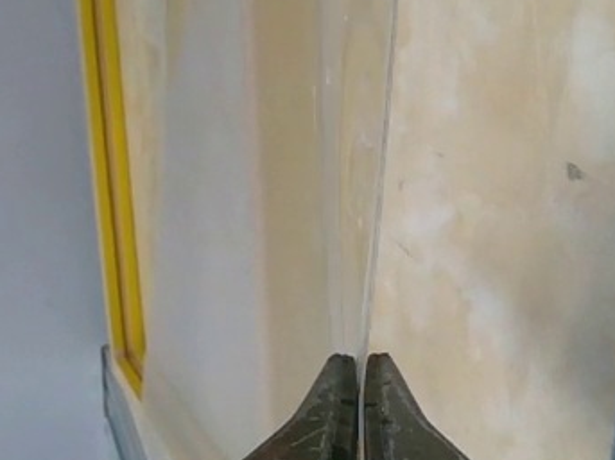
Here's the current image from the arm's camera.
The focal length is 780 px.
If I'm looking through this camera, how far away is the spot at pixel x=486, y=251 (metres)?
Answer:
0.162 metres.
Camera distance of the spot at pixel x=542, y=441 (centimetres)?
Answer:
15.0 centimetres.
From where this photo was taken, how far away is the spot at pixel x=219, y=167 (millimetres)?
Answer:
336 millimetres.
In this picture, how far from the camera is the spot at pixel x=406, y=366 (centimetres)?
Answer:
20.0 centimetres.
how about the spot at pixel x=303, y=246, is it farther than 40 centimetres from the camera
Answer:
No.
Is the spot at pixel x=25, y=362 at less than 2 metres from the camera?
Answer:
Yes.
